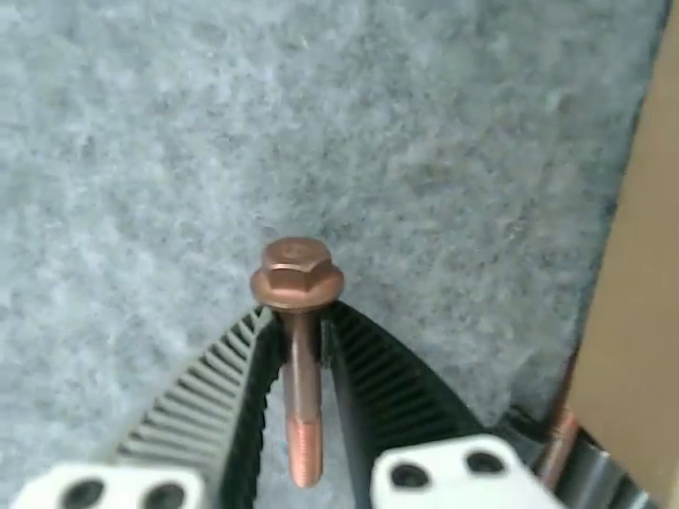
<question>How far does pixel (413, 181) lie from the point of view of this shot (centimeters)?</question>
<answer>13.1</answer>
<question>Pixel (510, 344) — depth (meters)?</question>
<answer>0.147</answer>
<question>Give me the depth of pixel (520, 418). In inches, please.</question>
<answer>5.7</answer>
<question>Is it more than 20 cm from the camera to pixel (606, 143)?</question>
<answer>no</answer>
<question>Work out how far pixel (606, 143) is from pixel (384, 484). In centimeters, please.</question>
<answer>10.8</answer>
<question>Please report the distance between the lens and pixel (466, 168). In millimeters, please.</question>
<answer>130</answer>
